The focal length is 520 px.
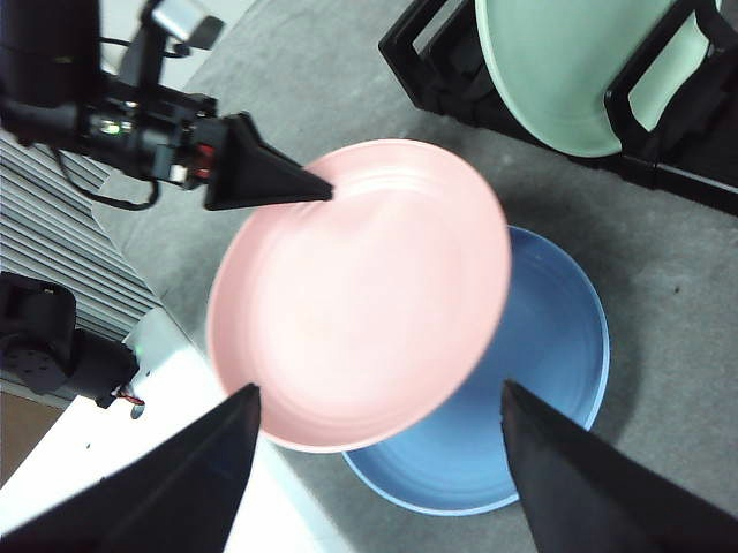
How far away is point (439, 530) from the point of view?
0.323 meters

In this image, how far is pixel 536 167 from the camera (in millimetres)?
410

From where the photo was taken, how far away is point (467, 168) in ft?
0.994

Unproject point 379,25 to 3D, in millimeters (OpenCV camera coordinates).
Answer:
(2, -294, 616)

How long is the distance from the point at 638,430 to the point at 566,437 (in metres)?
0.238

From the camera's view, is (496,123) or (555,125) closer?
(555,125)

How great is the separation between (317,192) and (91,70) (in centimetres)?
14.8

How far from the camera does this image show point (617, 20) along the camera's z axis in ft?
1.130

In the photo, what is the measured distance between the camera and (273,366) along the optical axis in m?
0.331

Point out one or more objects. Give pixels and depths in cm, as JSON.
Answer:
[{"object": "pink plate", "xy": [358, 289], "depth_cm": 33.6}, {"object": "rack", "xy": [444, 75], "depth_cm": 44.5}, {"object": "green plate", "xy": [577, 68], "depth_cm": 33.9}]

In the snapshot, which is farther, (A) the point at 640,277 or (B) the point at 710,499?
(A) the point at 640,277

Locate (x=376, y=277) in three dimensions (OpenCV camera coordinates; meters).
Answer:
(-0.001, 0.001, 0.334)

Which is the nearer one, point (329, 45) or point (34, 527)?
point (34, 527)

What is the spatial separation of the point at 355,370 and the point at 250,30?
0.669 meters

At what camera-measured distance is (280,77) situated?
0.681 metres

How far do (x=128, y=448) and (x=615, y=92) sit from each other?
0.513 metres

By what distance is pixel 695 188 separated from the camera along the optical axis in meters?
0.327

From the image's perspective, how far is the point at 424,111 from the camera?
507 mm
